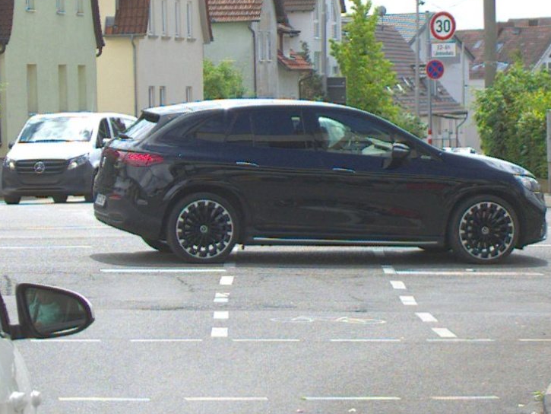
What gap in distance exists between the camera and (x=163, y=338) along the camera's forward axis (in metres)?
18.5

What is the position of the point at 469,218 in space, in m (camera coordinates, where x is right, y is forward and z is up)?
(2.03, 27.55, -0.12)

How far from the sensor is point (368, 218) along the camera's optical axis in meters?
27.2

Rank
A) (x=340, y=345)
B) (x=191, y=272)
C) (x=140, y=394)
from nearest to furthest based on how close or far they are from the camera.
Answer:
(x=140, y=394) < (x=340, y=345) < (x=191, y=272)

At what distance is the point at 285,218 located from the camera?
27.0 meters

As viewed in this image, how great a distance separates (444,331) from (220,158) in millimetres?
7495

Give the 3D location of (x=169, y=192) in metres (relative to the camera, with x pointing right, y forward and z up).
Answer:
(-1.10, 27.03, 0.15)

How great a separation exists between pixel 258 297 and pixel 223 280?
7.51 ft

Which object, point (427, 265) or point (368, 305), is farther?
point (427, 265)

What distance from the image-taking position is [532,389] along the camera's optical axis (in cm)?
1535

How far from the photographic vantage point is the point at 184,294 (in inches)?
908

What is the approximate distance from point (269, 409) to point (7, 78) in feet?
201

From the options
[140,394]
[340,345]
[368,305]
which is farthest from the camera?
[368,305]

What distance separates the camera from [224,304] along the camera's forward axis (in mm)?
21964

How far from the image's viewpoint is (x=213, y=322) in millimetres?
19988

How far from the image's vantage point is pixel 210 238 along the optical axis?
2674cm

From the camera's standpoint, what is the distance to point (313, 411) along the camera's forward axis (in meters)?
14.0

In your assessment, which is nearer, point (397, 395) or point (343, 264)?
point (397, 395)

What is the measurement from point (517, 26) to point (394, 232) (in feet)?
103

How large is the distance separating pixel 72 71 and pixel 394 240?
51974 millimetres

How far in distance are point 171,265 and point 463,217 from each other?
10.7 feet

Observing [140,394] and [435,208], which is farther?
[435,208]

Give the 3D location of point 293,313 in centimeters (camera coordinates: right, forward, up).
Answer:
(15, 2123, -86)
